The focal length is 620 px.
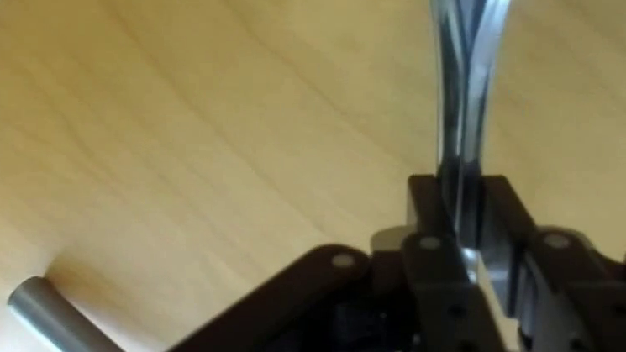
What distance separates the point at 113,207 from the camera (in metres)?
0.315

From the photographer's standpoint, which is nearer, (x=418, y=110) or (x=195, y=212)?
(x=418, y=110)

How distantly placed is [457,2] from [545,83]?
7.4 cm

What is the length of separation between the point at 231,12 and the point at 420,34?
7.7cm

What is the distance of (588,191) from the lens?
0.215 metres

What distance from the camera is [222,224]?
11.47 inches

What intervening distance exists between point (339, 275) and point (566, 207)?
0.137 meters

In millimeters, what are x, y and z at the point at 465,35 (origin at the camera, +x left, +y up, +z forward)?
(-38, 35, 149)

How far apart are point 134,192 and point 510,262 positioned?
0.213m

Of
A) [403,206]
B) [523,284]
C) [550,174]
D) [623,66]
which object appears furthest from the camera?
[403,206]

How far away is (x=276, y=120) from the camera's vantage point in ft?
0.839

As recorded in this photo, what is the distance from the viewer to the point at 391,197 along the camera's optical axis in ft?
0.817

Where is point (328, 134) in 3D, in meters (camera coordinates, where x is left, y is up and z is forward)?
(-0.007, 0.017, 0.249)

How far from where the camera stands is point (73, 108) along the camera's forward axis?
298 mm

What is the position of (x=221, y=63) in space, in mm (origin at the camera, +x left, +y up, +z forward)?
(38, 47, 255)

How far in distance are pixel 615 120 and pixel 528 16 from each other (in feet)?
0.151

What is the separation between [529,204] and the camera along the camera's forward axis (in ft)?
0.743

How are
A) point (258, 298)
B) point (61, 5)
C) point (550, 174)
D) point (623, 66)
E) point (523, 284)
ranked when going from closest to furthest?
point (258, 298) < point (523, 284) < point (623, 66) < point (550, 174) < point (61, 5)

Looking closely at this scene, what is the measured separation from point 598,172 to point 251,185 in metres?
0.142

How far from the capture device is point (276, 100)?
252 millimetres

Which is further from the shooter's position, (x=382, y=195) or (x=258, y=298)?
(x=382, y=195)

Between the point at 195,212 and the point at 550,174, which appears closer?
the point at 550,174

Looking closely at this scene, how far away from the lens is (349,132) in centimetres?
24.4
